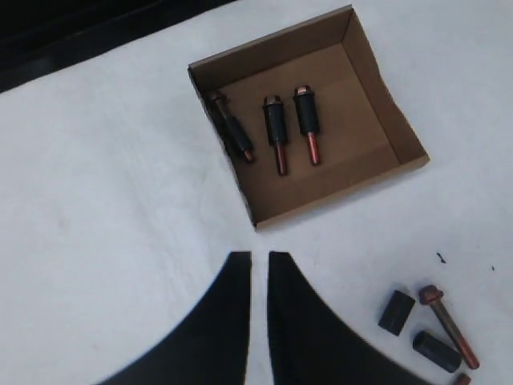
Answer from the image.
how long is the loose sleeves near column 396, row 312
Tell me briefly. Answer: Best guess, 1.3 inches.
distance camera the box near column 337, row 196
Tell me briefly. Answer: Around 12.5 inches.
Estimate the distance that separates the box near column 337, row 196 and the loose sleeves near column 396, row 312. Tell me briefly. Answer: Estimated: 4.0 inches.
